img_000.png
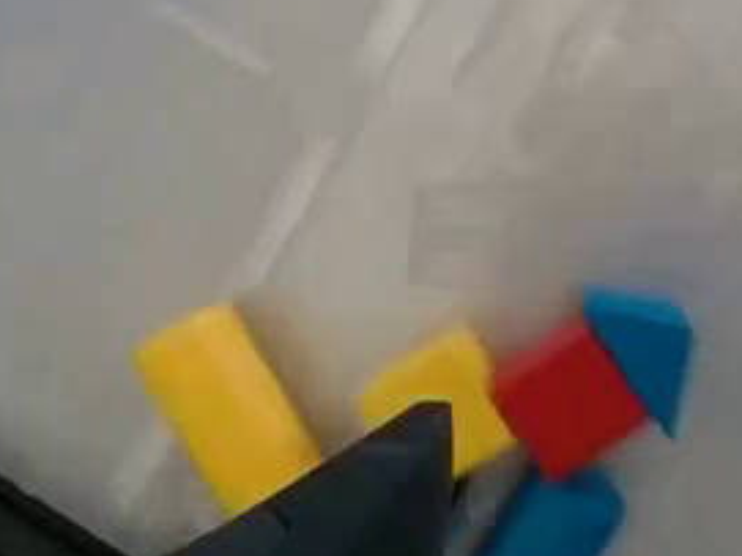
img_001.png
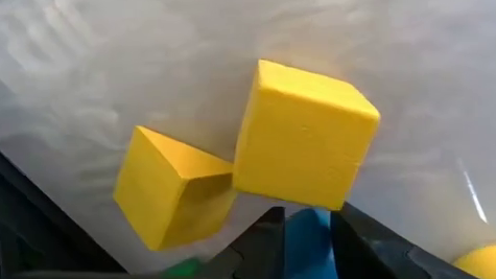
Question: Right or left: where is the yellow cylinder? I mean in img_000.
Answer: left

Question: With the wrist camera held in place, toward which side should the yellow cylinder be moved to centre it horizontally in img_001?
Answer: left

